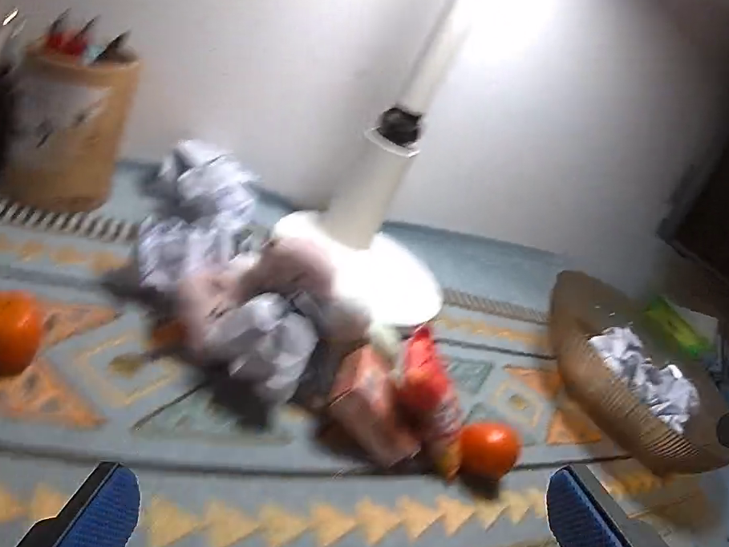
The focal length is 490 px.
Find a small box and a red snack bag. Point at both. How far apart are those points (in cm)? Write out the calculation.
Small box: at (364, 402), depth ~ 25.5 cm
Red snack bag: at (426, 391), depth ~ 25.8 cm
Gap across the image ~ 3.4 cm
Depth gap = 25.8 - 25.5 = 0.3 cm
Total distance = sqrt(gap across the image**2 + depth gap**2) = sqrt(3.4**2 + 0.3**2) = 3.4 cm
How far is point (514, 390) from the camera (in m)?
0.397
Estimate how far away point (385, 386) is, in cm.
27.5
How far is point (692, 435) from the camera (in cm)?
41.8
